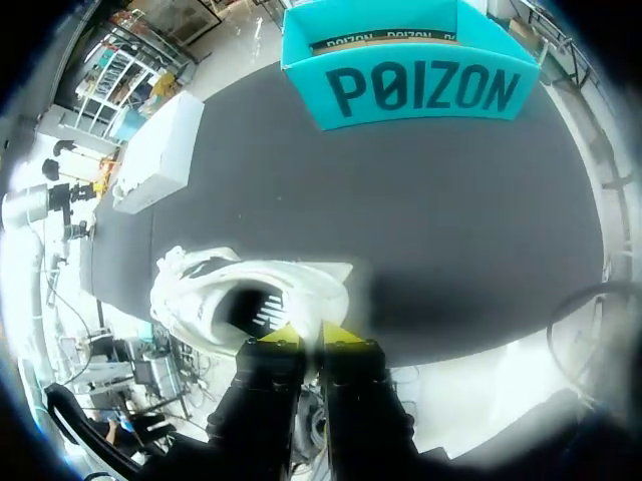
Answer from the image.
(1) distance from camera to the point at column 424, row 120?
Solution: 0.282 meters
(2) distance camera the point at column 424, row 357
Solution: 0.251 meters
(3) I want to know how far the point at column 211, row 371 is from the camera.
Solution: 1.317 meters
